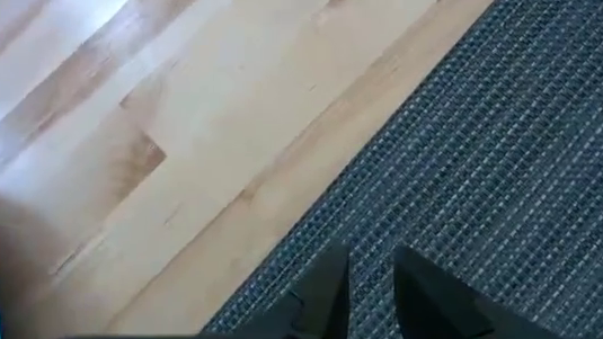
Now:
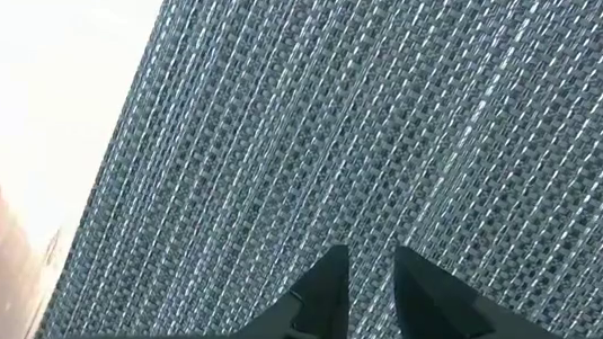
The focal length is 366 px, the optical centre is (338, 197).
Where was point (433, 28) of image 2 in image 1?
hidden
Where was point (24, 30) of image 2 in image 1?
[165, 236]
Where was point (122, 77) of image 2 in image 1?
[224, 290]
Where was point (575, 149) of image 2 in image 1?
out of view
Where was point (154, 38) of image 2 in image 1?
[257, 272]
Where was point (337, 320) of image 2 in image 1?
on the gripper
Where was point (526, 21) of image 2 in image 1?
out of view
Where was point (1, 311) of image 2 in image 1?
out of view
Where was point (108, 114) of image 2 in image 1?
[204, 313]
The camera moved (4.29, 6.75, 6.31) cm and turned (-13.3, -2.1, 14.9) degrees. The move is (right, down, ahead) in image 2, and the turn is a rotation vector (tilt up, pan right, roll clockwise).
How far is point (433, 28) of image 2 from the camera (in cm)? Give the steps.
Same point in image 1: hidden, so can't triangulate
Depth by eye: about 13.6 cm
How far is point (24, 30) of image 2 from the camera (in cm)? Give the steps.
Same point in image 1: (165, 236)
Lens distortion: small
With the camera's turn undone = (165, 236) rotated by (13.3, 2.1, -14.9) degrees = (187, 192)
Disparity in x = 187 - 24 = 163 px
Pixels from centre = 187 - 338 = -151 px
Depth = (focal length * move right - pixels from centre * move ahead) / disparity = (366 * 4.29 - (-151) * 6.31) / 163 = (1570.14 - (-952.81)) / 163 = 2522.95 / 163 = 15.5 cm
